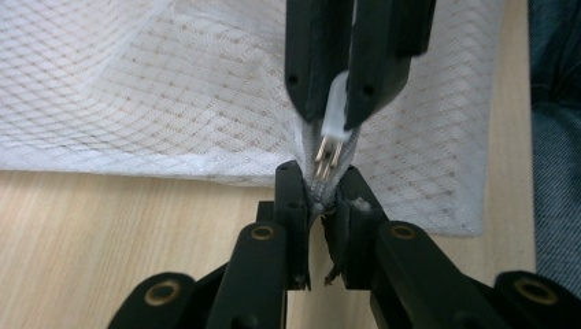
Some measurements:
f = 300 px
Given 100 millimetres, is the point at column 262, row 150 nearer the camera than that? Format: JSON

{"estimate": false}

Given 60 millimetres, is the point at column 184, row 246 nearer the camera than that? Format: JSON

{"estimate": false}

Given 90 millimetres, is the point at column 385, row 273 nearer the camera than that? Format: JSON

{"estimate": true}

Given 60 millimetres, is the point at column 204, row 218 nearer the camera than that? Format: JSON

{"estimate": false}

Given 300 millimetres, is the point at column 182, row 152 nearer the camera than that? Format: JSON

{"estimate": true}

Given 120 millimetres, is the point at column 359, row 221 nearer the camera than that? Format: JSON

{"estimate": true}

